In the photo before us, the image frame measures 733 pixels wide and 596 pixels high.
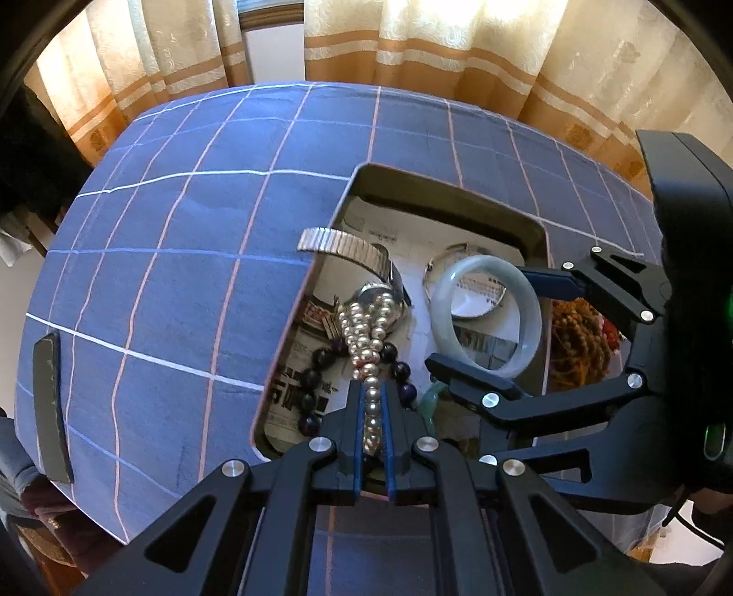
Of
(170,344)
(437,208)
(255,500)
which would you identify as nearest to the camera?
(255,500)

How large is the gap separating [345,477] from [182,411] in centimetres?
15.6

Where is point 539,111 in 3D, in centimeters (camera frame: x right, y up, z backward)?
(45.4, 54.4, -49.6)

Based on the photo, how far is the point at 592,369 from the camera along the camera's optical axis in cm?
17.7

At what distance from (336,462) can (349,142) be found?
28.1 centimetres

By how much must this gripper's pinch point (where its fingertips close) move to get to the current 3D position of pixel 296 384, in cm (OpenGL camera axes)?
(-4.4, -0.7, -3.4)

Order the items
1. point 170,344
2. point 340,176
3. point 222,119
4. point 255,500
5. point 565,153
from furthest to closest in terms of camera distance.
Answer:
1. point 565,153
2. point 222,119
3. point 340,176
4. point 170,344
5. point 255,500

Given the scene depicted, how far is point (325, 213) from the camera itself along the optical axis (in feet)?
0.709

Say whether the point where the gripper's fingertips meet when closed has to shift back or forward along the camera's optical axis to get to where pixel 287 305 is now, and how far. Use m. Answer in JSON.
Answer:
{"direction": "forward", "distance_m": 0.058}

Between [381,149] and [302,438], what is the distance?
0.263m

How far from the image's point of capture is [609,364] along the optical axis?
19.3 centimetres

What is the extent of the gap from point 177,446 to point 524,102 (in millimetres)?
885

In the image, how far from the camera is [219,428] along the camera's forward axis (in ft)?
0.515

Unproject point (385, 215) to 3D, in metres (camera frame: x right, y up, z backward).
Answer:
(0.013, 0.081, -0.218)

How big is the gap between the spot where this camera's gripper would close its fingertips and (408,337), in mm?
68

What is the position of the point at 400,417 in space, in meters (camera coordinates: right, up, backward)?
(0.010, -0.033, -0.087)

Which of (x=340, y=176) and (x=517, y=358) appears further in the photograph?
(x=340, y=176)

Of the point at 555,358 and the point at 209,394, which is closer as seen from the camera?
the point at 209,394

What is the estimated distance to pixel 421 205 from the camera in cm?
21.2

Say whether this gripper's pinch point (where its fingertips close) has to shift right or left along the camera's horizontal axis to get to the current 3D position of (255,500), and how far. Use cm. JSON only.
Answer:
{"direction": "left", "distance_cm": 2.9}

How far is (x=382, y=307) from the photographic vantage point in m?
0.168

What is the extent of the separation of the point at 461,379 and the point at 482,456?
0.044 meters

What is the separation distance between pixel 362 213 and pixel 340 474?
194 millimetres

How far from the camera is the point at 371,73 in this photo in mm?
511

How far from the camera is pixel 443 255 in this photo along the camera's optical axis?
0.695 feet

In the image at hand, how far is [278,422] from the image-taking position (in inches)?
6.02

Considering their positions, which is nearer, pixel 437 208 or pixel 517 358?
pixel 517 358
